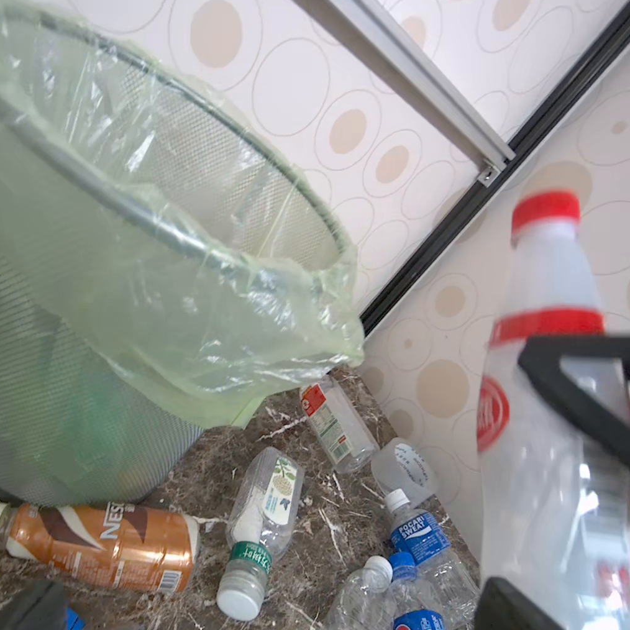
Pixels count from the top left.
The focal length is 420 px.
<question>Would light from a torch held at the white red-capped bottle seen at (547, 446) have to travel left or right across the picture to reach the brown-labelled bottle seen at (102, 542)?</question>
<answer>Left</answer>
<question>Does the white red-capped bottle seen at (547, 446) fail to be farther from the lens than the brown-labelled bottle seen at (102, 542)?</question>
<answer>Yes</answer>
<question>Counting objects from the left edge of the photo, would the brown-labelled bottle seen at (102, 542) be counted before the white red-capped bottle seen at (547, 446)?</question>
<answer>Yes</answer>
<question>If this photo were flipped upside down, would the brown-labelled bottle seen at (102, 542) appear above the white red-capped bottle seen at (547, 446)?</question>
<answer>Yes</answer>
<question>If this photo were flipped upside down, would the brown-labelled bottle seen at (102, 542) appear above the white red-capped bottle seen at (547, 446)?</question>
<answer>Yes</answer>
